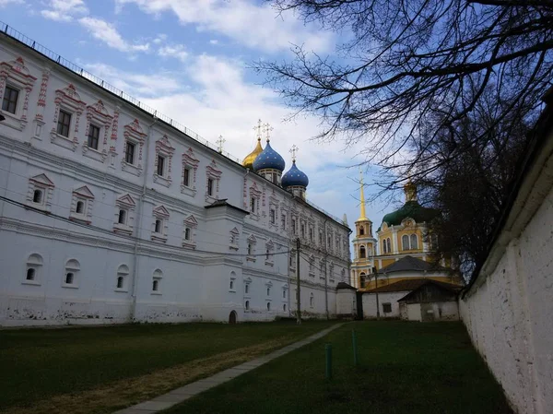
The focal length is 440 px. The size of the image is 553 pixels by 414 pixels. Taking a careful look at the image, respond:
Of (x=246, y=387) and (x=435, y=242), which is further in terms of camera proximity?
(x=435, y=242)

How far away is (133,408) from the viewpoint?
20.2 ft

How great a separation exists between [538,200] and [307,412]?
4.08 m

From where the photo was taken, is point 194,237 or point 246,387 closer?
point 246,387

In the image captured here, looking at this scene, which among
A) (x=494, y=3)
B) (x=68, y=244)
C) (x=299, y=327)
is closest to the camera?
(x=494, y=3)

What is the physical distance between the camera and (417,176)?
5.67m

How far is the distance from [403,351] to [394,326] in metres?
15.9

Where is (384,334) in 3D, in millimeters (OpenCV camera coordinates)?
(5337, 6268, 21469)

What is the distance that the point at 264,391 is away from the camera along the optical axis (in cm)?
732

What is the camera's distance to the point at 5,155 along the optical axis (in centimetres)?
1888

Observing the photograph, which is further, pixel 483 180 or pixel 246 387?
pixel 483 180

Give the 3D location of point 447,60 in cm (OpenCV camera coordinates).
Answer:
(203, -174, 518)

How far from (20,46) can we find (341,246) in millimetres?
43886

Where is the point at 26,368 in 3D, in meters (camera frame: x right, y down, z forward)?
(-5.25, 3.38, 9.14)

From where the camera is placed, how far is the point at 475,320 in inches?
468

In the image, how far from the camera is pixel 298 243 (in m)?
33.1

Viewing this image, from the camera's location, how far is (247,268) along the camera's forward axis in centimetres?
3469

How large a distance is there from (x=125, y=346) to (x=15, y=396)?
25.4 ft

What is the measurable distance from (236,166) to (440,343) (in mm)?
22731

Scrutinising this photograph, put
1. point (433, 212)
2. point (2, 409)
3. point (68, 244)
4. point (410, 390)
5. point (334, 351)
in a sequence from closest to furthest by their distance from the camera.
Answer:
point (2, 409) → point (410, 390) → point (334, 351) → point (433, 212) → point (68, 244)

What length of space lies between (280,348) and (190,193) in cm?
1715

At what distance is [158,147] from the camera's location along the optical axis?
27.5 meters

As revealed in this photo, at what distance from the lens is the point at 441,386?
7680mm
